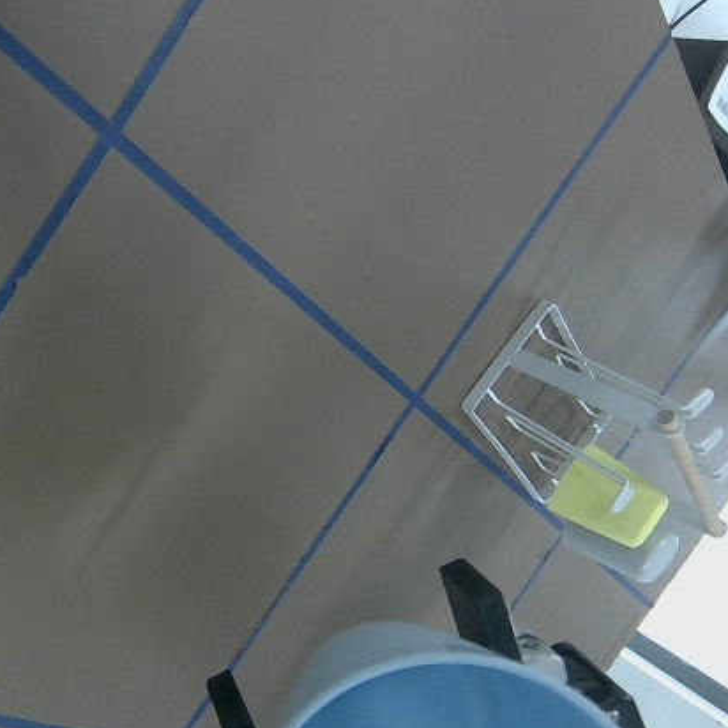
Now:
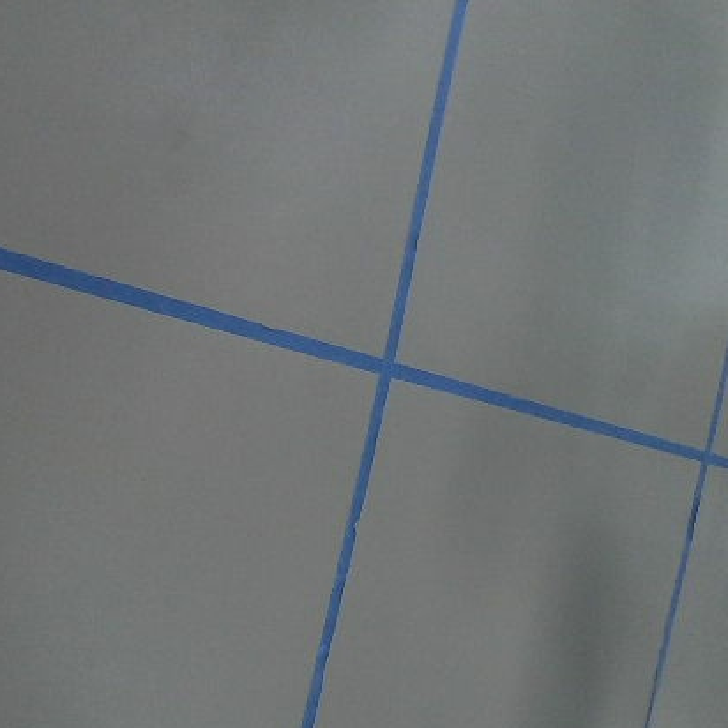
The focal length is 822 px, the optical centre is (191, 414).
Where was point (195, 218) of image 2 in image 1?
out of view
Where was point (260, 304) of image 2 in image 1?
out of view
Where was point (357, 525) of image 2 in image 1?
[21, 281]
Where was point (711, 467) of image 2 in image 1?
[416, 410]
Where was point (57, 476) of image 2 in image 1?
out of view
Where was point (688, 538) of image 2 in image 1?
[368, 465]
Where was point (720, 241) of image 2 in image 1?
[507, 200]
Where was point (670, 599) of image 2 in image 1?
[330, 514]
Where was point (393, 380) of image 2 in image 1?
[112, 149]
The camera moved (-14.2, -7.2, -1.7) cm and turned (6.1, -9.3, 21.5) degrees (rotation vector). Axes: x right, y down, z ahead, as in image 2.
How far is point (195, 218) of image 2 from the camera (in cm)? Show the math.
Match in image 1: out of view, so can't triangulate
Estimated depth: about 44.5 cm
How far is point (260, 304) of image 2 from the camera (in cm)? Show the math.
Match in image 1: out of view, so can't triangulate
Estimated depth: about 47.2 cm
